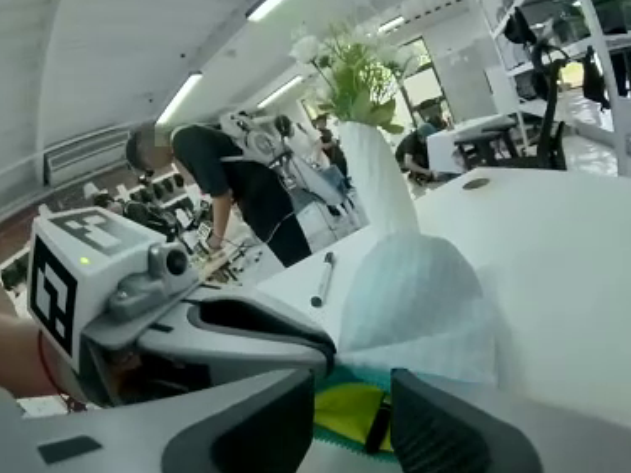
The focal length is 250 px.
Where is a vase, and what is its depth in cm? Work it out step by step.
Location: (381, 186)
Endpoints: (355, 186), (399, 169)
Apparent span = √((399 − 355)² + (186 − 169)²) = 47 px
True span ≈ 6.4 cm
Distance from the camera = focal length × true span / apparent span = 250 × 6.4 / 47 = 34.0 cm
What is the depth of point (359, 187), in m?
0.348
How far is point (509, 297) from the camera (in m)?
0.217
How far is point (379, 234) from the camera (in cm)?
37.7
